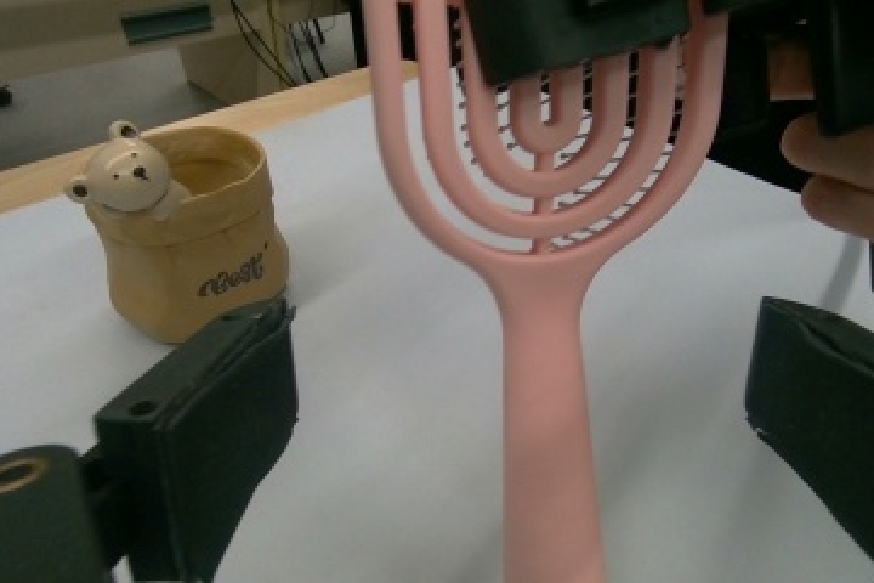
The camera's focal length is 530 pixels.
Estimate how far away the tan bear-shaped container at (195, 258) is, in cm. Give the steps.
Real span ≈ 7.6 cm
Edge pixels: (107, 260), (270, 199)
Span in pixels = √((270 − 107)² + (260 − 199)²) = 174 px
Depth = focal length × real span / span in pixels = 530 × 7.6 / 174 = 23.1 cm
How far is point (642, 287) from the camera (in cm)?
32.2
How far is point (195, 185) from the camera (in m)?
0.277
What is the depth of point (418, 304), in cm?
29.5
